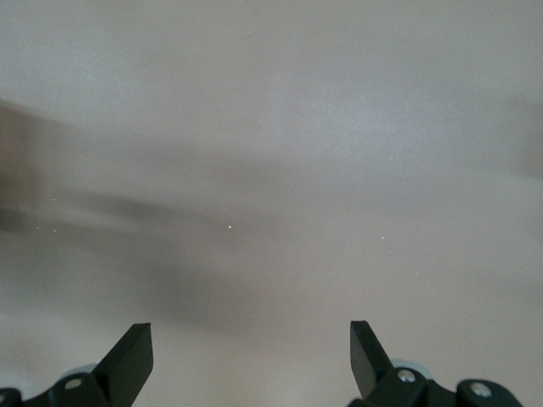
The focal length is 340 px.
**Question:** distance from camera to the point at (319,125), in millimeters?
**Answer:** Roughly 510 mm

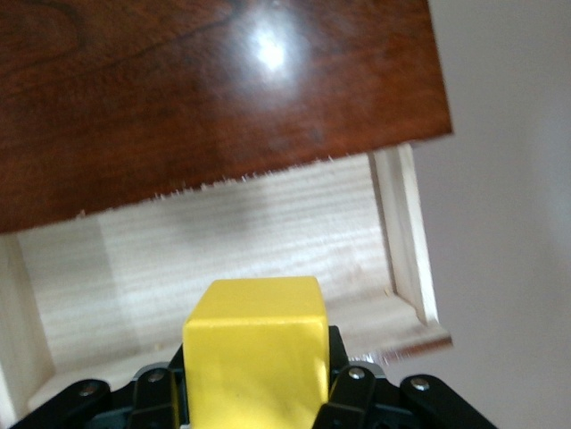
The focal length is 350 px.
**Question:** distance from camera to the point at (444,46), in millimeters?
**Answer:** Roughly 401 mm

